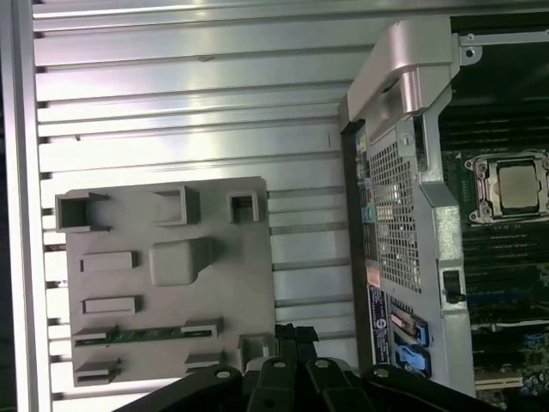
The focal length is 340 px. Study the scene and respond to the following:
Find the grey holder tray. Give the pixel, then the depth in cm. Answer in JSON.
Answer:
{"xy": [232, 284], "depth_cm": 36.4}

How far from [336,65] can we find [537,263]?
0.997 ft

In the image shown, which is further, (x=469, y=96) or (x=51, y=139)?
(x=51, y=139)

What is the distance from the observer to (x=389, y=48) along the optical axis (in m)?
0.219

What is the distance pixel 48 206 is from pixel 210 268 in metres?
0.191

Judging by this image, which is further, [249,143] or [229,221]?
[249,143]

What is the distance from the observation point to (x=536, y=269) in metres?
0.357

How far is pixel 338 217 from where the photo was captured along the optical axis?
0.375 m

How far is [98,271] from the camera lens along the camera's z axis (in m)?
0.359

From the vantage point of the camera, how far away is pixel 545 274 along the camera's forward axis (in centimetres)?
35.8

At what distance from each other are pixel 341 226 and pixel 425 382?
0.270m

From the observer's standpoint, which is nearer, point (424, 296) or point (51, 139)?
point (424, 296)

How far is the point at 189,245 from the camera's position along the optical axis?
0.747ft

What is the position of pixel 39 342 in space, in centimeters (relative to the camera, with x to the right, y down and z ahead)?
(-25.3, 14.3, 36.4)

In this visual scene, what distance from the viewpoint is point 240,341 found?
34.6 cm

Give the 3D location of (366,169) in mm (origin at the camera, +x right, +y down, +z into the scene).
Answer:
(90, -40, 328)

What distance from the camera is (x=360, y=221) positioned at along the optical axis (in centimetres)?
35.6

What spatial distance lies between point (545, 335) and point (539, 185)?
0.158 m
